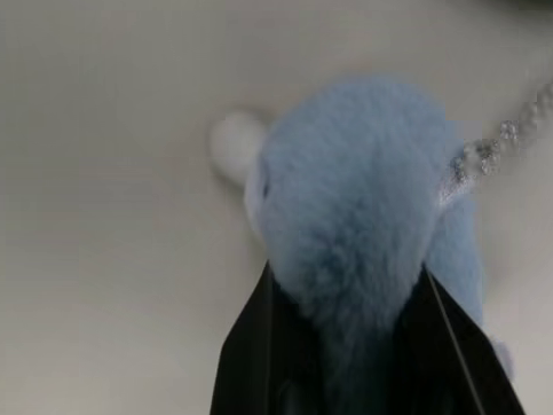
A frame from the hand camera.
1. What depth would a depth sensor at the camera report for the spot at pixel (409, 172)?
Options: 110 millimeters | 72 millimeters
72 millimeters
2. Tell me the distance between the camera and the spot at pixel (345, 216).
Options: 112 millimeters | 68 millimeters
68 millimeters
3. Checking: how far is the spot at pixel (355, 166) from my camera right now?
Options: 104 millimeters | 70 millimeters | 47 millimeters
70 millimeters
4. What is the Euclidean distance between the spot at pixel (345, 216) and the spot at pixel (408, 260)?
12 millimeters
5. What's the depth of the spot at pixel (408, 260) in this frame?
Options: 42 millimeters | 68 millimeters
68 millimeters
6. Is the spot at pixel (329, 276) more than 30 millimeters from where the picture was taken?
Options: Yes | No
Yes
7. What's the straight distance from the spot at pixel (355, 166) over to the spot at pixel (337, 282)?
18 millimeters
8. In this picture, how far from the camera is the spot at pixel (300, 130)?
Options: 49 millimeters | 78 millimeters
78 millimeters
